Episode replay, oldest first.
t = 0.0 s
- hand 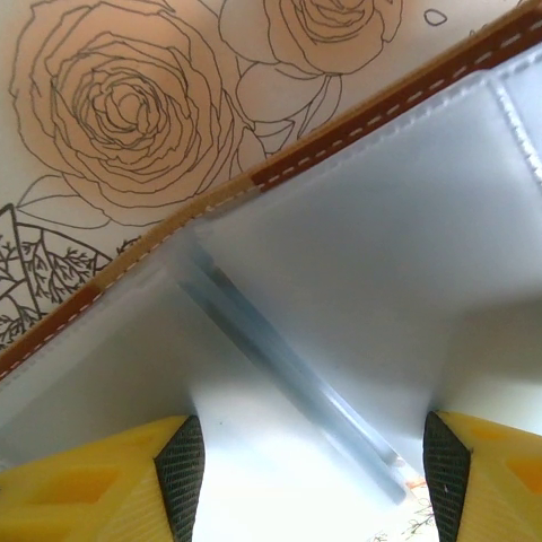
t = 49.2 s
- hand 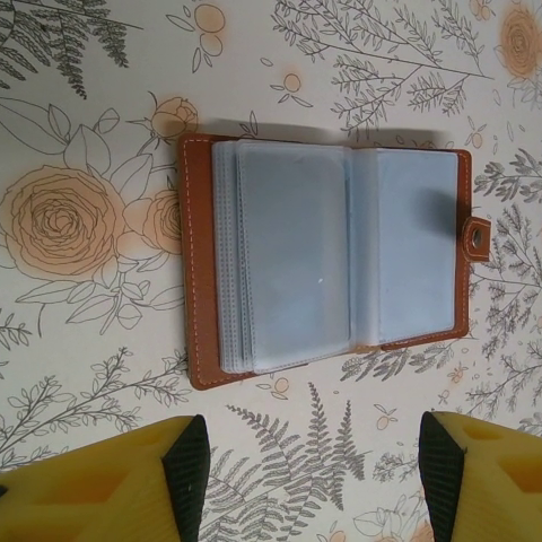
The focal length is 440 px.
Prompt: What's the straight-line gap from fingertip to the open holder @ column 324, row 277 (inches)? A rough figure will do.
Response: Looks like 4 in.

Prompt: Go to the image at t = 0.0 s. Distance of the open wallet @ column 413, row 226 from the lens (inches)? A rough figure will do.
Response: 3 in or so.

